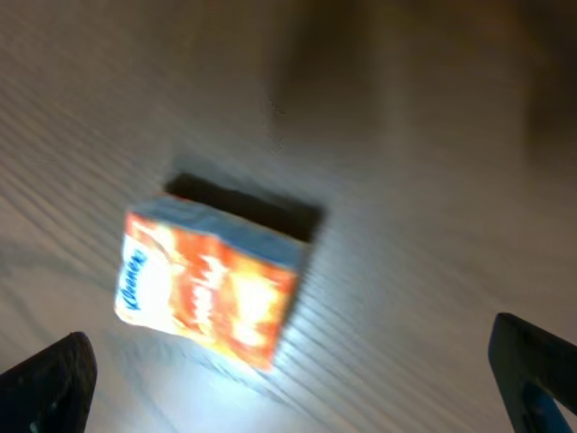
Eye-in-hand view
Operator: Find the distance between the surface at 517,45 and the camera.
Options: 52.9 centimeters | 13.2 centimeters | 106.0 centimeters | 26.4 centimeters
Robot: 13.2 centimeters
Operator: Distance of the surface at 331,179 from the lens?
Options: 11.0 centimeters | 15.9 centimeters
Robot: 15.9 centimeters
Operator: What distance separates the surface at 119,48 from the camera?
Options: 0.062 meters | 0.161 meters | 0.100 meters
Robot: 0.161 meters
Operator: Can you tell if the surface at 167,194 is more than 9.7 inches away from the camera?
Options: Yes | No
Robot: No
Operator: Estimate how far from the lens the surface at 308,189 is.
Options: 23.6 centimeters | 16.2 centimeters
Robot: 16.2 centimeters
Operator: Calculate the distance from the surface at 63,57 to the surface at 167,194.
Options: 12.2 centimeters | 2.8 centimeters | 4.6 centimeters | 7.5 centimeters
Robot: 7.5 centimeters
